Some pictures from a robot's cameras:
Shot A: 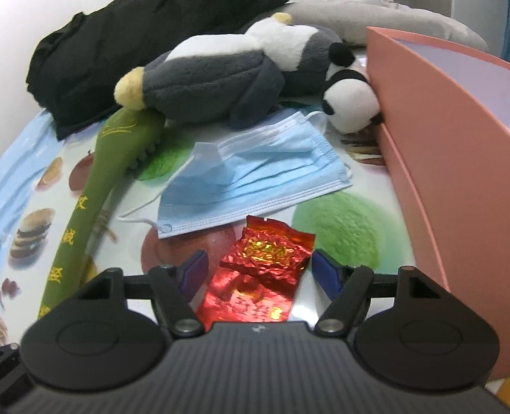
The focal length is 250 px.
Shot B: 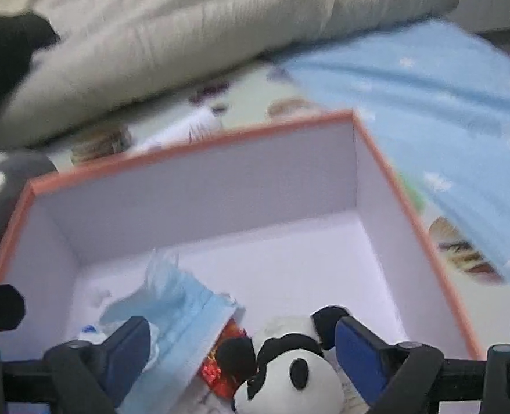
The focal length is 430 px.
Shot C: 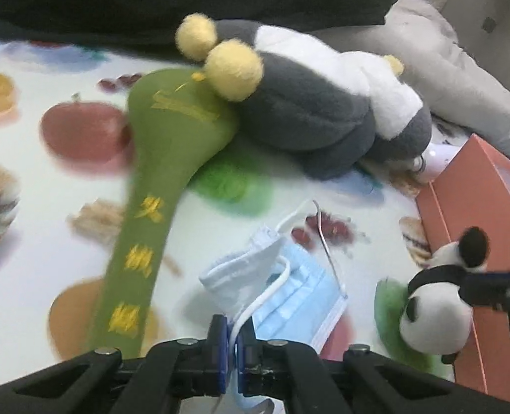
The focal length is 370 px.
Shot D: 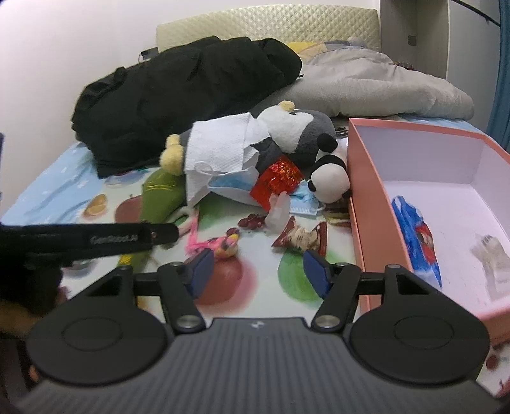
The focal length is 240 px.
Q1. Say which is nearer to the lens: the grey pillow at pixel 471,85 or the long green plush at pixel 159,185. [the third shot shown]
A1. The long green plush.

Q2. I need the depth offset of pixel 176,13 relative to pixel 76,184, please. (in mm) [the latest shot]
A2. ~936 millimeters.

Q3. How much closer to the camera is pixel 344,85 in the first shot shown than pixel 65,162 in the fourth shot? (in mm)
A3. 440 millimeters.

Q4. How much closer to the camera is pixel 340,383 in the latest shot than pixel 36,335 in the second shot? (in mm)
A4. 282 millimeters.

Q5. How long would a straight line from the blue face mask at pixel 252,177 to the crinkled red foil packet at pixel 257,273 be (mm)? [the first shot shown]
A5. ~114 millimeters.

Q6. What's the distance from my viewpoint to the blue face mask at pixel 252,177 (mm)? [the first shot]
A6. ~231 millimeters.

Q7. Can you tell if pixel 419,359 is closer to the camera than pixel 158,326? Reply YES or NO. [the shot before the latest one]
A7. NO.

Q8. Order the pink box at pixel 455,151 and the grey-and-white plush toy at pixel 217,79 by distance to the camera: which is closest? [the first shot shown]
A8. The pink box.

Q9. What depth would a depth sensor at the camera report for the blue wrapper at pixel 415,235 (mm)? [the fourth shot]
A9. ~204 millimeters.

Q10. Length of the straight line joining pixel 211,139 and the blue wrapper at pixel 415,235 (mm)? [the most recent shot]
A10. ~304 millimeters.

